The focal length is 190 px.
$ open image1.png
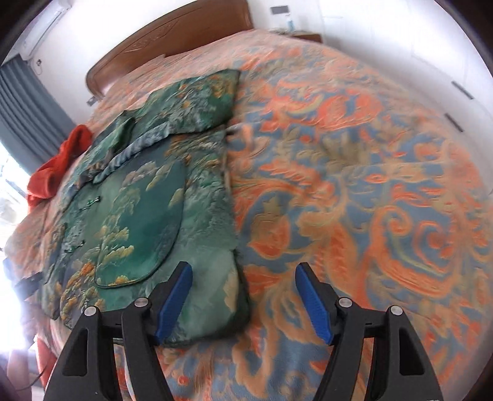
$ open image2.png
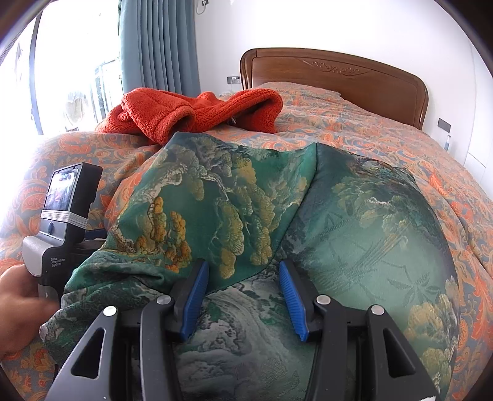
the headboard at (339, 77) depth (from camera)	1.10 m
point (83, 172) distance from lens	0.11 m
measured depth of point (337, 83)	1.14 m
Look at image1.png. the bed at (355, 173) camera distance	0.14 m
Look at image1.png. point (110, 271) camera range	0.15 m
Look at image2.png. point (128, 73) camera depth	1.01 m
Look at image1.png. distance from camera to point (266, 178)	0.17 m
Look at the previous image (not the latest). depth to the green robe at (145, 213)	0.18 m
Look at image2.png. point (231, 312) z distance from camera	0.09 m
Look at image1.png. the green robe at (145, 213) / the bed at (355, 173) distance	0.20 m
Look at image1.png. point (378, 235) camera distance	0.10 m
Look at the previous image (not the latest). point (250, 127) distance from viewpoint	0.22 m
